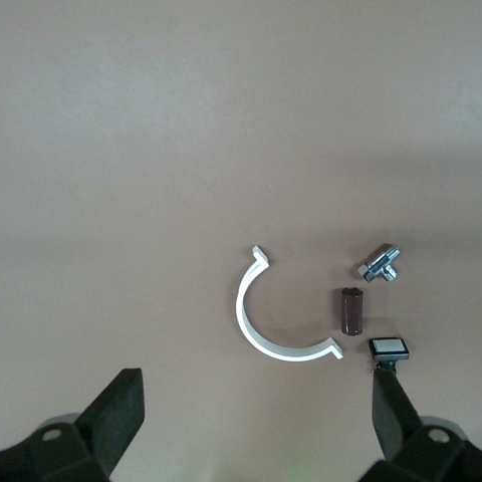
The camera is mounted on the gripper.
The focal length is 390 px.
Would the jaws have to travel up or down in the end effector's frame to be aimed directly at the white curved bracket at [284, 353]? down
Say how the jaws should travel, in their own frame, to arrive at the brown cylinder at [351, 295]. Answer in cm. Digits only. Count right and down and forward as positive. 10.3, 3.6, 35.5
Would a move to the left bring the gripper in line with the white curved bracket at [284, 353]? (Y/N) N
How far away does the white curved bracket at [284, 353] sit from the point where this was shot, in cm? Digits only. 55.4
